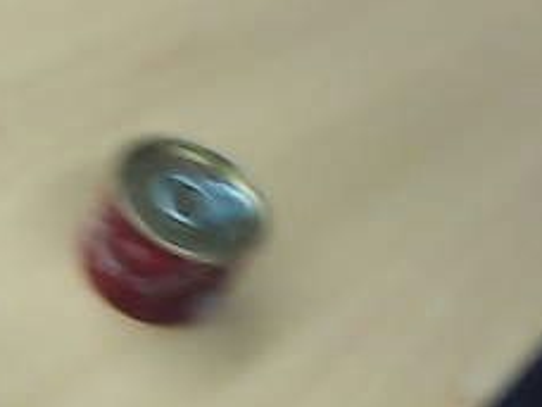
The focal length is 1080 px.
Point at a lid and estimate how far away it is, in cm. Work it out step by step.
Location: (184, 191)
Opposite edges: (121, 165), (262, 235)
Size in the image = √((262 − 121)² + (235 − 165)²) = 157 px
True size ≈ 5.2 cm
Distance = focal length × true size ÷ size in the image = 1080 × 5.2 ÷ 157 = 35.8 cm
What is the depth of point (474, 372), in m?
0.407
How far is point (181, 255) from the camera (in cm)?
33.7
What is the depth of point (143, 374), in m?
0.349
